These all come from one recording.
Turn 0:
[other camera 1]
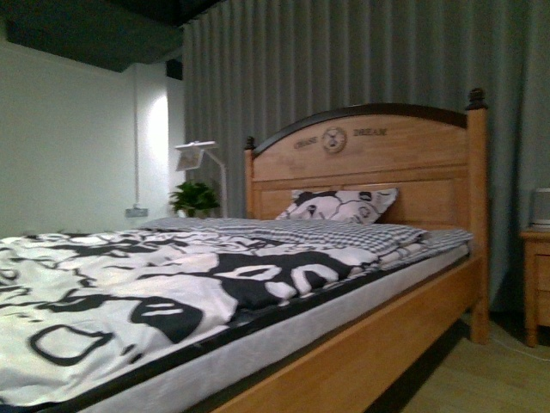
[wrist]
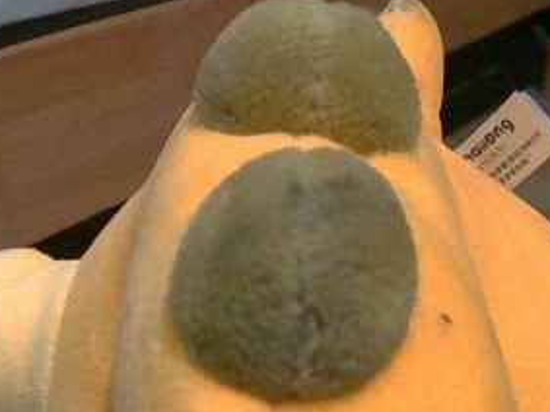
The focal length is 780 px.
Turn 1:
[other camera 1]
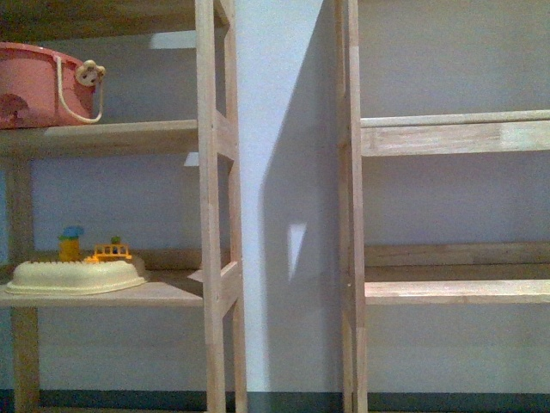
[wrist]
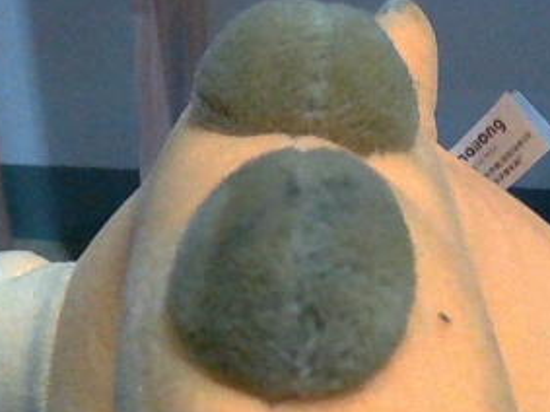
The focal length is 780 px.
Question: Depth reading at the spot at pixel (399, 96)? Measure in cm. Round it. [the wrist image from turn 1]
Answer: 9 centimeters

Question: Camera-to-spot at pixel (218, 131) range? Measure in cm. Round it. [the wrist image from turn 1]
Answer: 9 centimeters

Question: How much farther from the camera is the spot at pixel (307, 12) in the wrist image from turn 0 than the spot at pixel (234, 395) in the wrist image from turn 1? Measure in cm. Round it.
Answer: 2 centimeters

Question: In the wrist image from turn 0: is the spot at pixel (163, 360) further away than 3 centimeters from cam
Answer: yep

